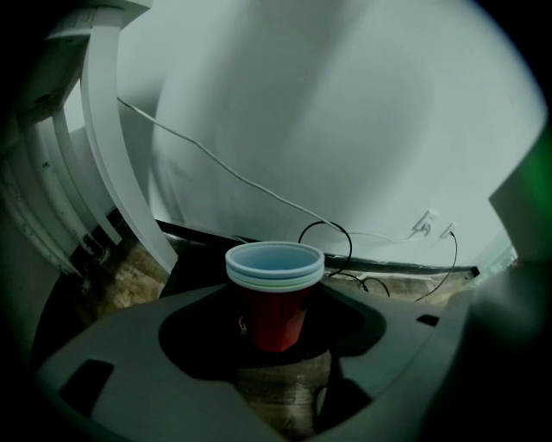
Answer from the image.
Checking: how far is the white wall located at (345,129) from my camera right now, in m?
0.222 m

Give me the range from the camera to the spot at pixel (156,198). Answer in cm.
41.4 cm

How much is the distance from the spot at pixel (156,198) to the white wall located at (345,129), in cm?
66.4 cm

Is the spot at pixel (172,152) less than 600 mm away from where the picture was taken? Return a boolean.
true

